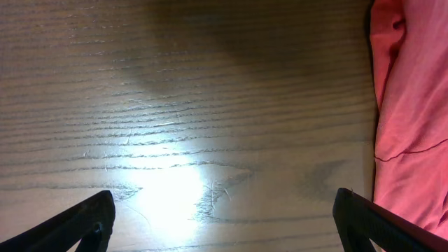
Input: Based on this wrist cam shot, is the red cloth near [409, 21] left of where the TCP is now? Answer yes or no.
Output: no
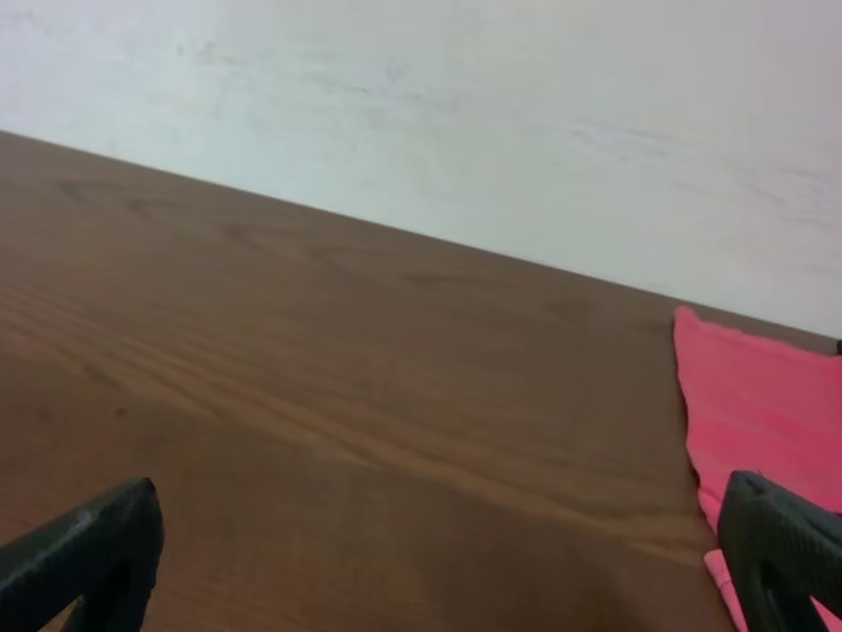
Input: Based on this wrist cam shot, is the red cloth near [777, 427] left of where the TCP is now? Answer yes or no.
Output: no
